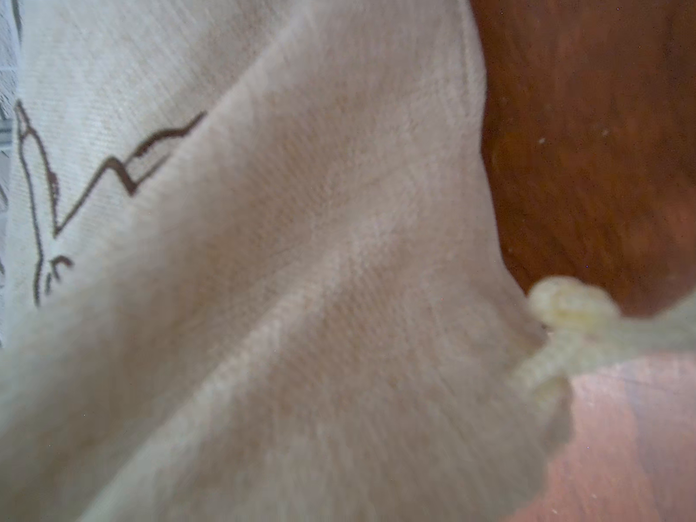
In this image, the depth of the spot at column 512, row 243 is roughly 94 millimeters.
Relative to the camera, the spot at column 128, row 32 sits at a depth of 85 millimeters.
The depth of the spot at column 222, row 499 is 62 millimeters.
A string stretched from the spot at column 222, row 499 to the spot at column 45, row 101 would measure 124 millimeters.
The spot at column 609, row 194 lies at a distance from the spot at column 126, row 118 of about 136 millimeters.
